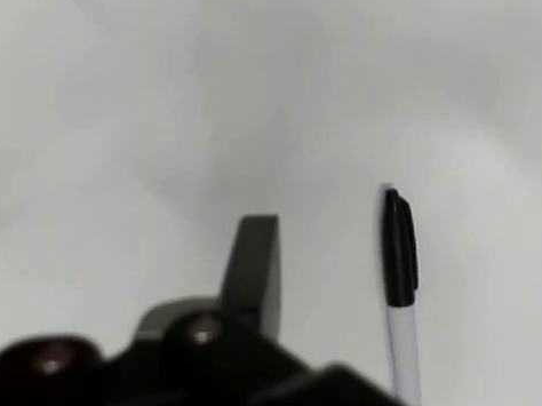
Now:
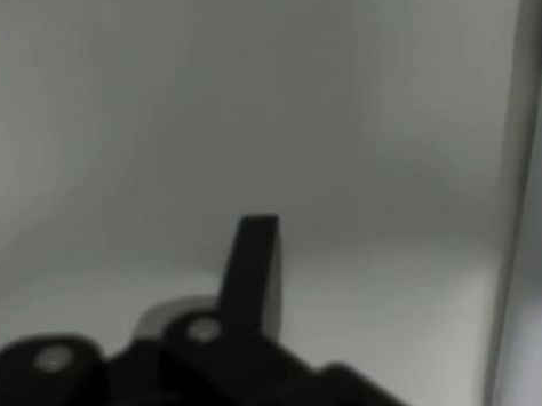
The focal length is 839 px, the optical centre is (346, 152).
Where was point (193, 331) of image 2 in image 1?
on the gripper
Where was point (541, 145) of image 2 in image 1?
[392, 327]
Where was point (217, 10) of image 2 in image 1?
hidden
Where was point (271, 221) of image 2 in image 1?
on the gripper
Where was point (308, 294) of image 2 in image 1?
hidden
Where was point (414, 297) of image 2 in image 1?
hidden
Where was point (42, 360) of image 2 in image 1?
on the gripper
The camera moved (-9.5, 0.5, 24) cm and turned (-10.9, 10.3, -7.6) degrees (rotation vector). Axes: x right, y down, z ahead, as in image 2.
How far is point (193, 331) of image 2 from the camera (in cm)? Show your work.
Match in image 1: it moves with the camera, so can't triangulate
Estimated depth: about 11.4 cm
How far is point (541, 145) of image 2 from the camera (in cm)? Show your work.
Match in image 1: (392, 327)
Lens distortion: small
Without the rotation = (392, 327) rotated by (10.9, -10.3, 7.6) degrees = (228, 160)
Shift in x = 228 - 541 = -313 px
Pixels from centre = 228 - 346 = -118 px
Depth = (focal length * move right - pixels from centre * move ahead) / shift = (839 * (-9.5) - (-118) * 24) / (-313) = (-7970.5 - (-2832)) / (-313) = -5138.5 / (-313) = 16.4 cm
